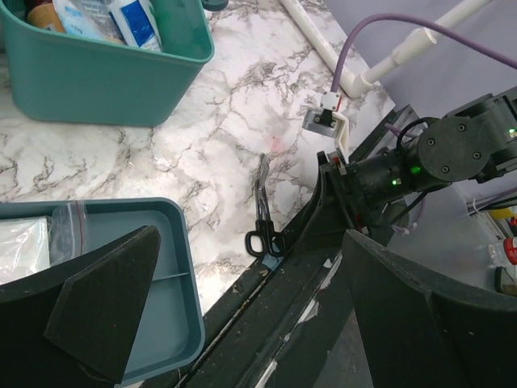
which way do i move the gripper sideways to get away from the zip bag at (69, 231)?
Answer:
right
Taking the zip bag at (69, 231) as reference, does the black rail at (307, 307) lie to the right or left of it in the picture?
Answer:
right
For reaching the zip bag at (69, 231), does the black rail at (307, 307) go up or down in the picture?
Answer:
up
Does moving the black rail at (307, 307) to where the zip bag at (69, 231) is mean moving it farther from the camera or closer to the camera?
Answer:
closer
